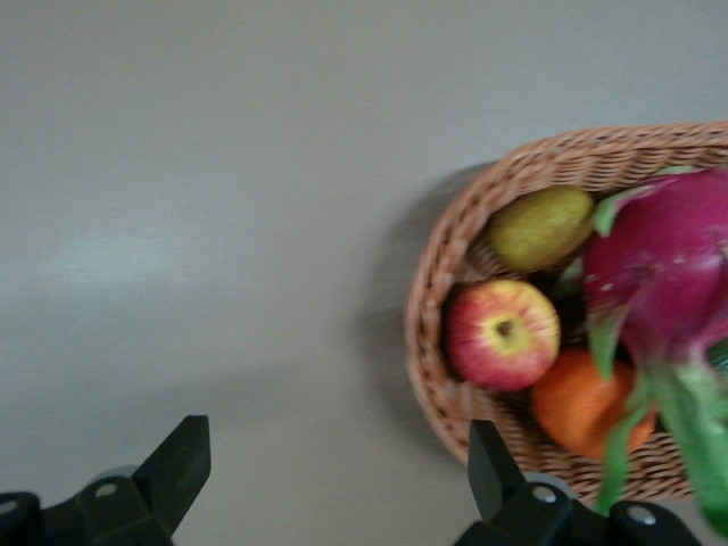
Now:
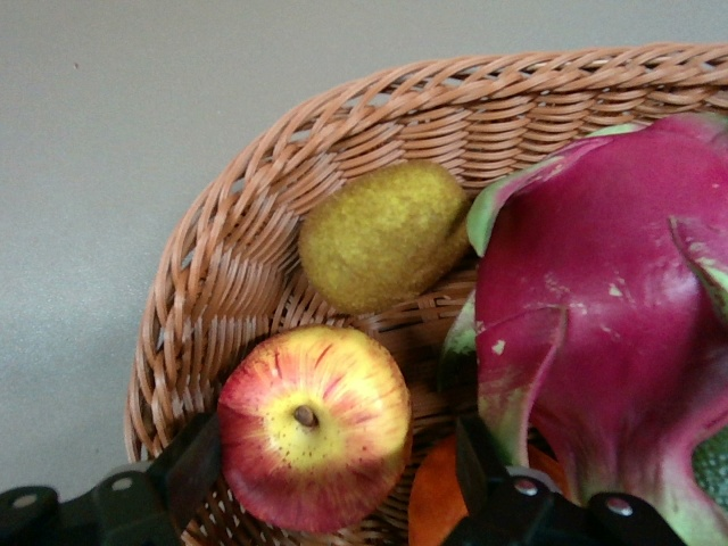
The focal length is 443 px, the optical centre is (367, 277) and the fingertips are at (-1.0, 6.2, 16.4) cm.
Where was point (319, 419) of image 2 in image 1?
[514, 329]
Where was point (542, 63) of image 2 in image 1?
[648, 131]
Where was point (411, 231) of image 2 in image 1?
[568, 227]
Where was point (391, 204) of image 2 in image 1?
[559, 211]
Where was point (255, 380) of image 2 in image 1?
[478, 307]
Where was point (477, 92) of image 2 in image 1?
[610, 149]
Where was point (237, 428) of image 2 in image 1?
[468, 333]
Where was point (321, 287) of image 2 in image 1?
[507, 256]
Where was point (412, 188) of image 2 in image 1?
[570, 202]
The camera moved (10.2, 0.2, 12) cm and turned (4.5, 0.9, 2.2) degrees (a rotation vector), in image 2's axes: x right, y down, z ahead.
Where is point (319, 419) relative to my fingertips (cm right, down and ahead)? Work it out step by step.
Same point in image 1: (514, 329)
Lens distortion: small
With the camera's turn undone = (514, 329) rotated by (-4.5, -0.9, -2.2) degrees = (511, 359)
Parallax in x = 511 - 319 = 192 px
Pixels from centre = 511 - 367 = 144 px
Depth = (focal length × move right - pixels from centre × move ahead) / parallax = (443 × 10.2 - 144 × 12) / 192 = (4518.6 - 1728) / 192 = 2790.6 / 192 = 14.5 cm
Right of the camera = (x - centre x) × depth / focal length = (319 - 367) × 14.5 / 443 = -1.6 cm
Down from the camera = (y - centre y) × depth / focal length = (419 - 277) × 14.5 / 443 = 4.6 cm
From the fingertips = (right, down, depth) - fingertips = (-1.6, 4.6, 14.5) - (-1.0, 6.2, 16.4) = (-0.6, -1.6, -1.9) cm
Is that point where the fingertips would close? maybe
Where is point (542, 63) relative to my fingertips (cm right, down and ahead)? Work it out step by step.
Same point in image 1: (648, 131)
Lens distortion: small
With the camera's turn undone = (648, 131) rotated by (-4.5, -0.9, -2.2) degrees = (627, 160)
Parallax in y = 160 - 63 = 97 px
Pixels from centre = 160 - 277 = -117 px
Depth = (focal length × move down - pixels from centre × move ahead) / parallax = (443 × 0.2 - (-117) × 12) / 97 = (88.6 - (-1404)) / 97 = 1492.6 / 97 = 15.4 cm
Right of the camera ≈ 6.1 cm
Down from the camera ≈ -7.6 cm
From the fingertips = (right, down, depth) - fingertips = (6.1, -7.6, 15.4) - (-1.0, 6.2, 16.4) = (7.1, -13.8, -1.0) cm
Is that point where the fingertips would close? no
